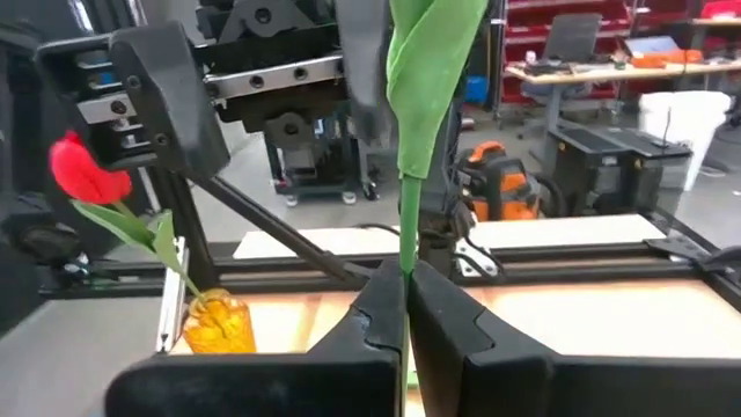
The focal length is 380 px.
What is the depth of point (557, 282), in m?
0.536
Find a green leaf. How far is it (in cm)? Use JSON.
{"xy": [130, 231], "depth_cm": 27.8}
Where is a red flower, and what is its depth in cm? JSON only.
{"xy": [96, 185], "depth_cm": 23.0}
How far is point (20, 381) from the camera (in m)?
1.501
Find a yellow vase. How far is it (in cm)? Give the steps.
Location: (217, 329)
Edge pixels: (186, 320), (250, 320)
Span in the image = 250 - 186 = 64 px
Physical span ≈ 6.9 cm
Distance = focal length × physical span / span in the image = 380 × 6.9 / 64 = 41.0 cm
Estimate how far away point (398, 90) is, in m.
0.086
